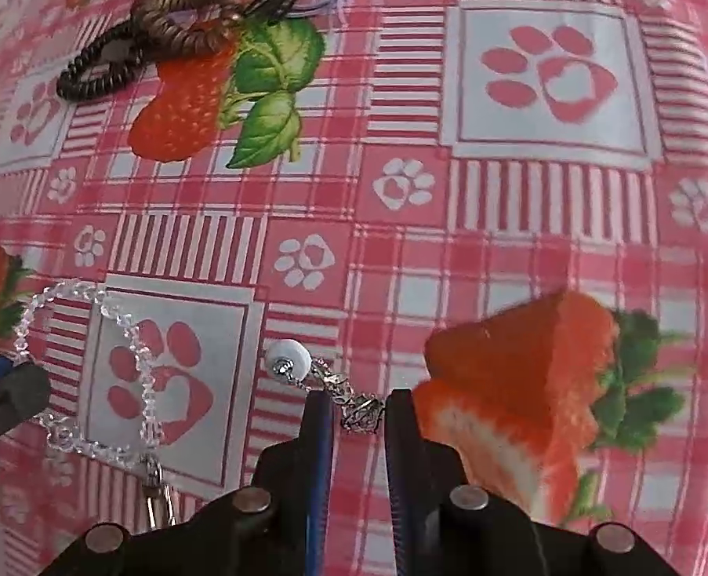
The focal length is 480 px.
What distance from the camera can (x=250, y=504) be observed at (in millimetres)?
76

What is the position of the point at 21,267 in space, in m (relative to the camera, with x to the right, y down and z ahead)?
(-0.155, -0.009, 0.186)

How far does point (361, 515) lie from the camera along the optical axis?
13.1 cm

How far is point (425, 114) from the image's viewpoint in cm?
15.3

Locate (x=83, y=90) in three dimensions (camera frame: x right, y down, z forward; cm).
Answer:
(-13.1, -9.6, 19.3)

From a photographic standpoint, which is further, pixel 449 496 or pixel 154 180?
pixel 154 180

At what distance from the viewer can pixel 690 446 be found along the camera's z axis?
11.0 cm

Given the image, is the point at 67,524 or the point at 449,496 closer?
the point at 449,496

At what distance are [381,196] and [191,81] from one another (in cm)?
10.1

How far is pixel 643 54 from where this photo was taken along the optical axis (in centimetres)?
13.7

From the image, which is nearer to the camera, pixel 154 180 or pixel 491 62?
pixel 491 62

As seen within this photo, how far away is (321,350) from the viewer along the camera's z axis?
14.5 centimetres

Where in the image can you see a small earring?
(325, 379)

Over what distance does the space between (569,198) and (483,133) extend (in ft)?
0.115

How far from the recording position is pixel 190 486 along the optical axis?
0.145 metres

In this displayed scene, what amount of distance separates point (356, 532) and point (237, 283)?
8.8 cm

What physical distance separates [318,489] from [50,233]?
0.176m

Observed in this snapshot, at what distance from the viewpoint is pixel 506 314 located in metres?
0.133
